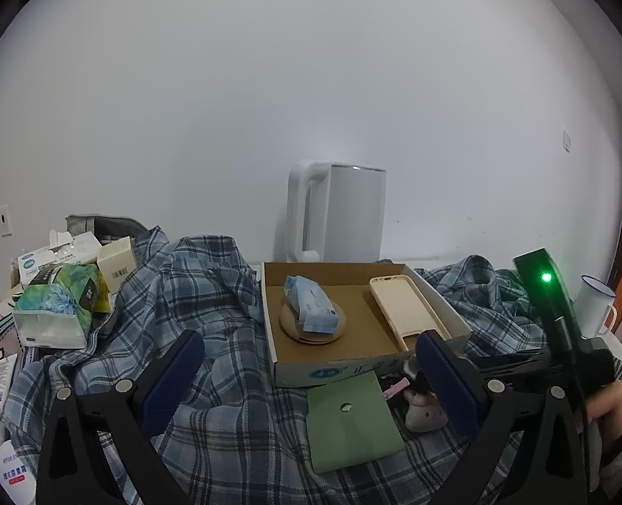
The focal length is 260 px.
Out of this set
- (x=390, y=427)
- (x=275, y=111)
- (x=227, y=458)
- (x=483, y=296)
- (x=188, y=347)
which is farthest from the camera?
(x=275, y=111)

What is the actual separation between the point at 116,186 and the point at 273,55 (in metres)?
0.40

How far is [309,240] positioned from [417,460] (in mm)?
358

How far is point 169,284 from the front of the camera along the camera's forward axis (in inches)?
10.83

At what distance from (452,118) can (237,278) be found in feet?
1.96

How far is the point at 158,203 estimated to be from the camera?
434 millimetres

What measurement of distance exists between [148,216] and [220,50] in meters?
0.36

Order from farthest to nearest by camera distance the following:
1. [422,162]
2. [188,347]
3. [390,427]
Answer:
[422,162]
[390,427]
[188,347]

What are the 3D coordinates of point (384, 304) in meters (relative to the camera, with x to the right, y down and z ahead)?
(0.098, 0.069, 0.324)

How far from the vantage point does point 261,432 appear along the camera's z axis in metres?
0.15

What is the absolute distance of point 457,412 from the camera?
6.0 centimetres

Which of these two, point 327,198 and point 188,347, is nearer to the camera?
point 188,347

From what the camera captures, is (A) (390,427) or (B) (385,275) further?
(B) (385,275)

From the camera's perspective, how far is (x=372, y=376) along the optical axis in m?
0.22

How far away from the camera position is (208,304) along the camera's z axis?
0.31m

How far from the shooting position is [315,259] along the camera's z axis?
417 mm

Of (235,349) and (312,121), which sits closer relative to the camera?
(235,349)

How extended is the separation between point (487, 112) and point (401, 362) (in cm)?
69.1

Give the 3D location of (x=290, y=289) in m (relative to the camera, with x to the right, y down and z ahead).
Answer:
(-0.024, 0.044, 0.298)

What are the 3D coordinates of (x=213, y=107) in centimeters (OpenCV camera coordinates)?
(-18.2, -27.2, 39.6)

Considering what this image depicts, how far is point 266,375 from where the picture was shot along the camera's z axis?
227mm

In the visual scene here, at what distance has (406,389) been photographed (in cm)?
20.1

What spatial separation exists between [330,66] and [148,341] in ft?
1.77
